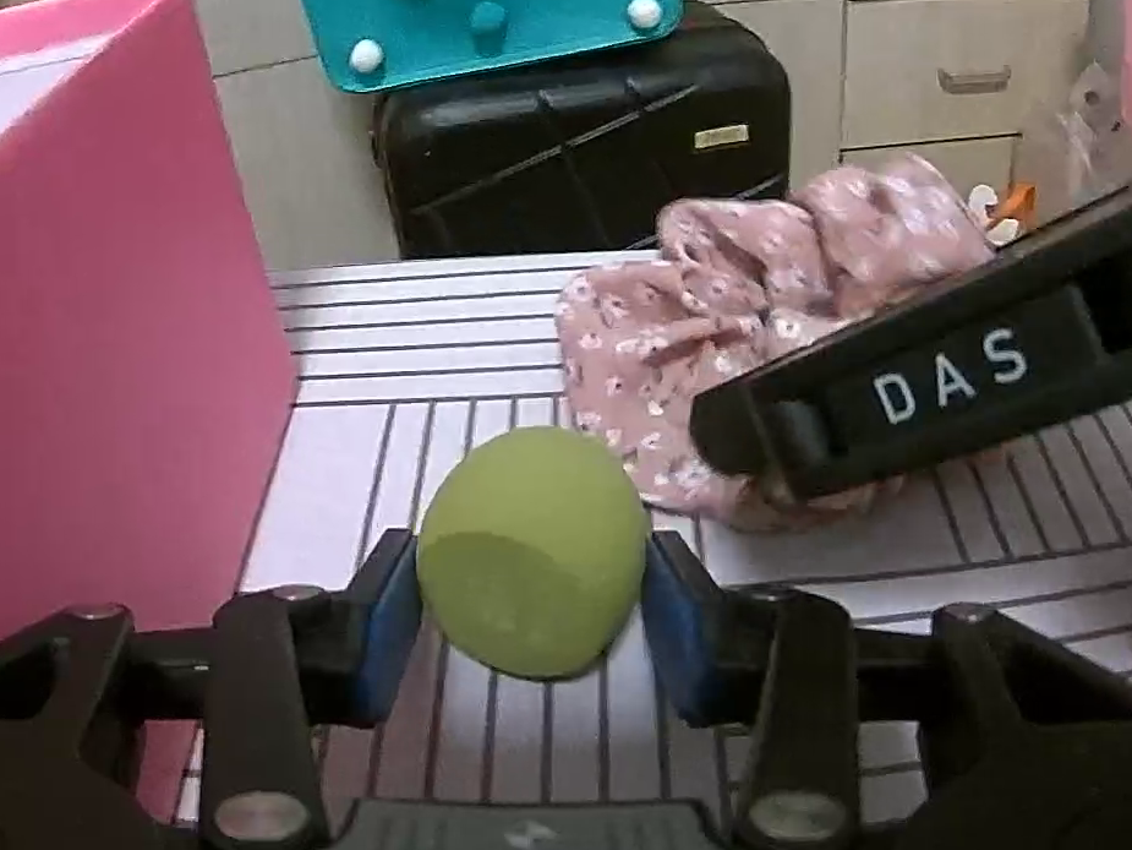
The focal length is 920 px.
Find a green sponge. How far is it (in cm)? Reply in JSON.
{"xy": [530, 541], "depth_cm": 13.7}
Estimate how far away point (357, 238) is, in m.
1.015
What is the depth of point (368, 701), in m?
0.104
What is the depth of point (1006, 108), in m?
0.978
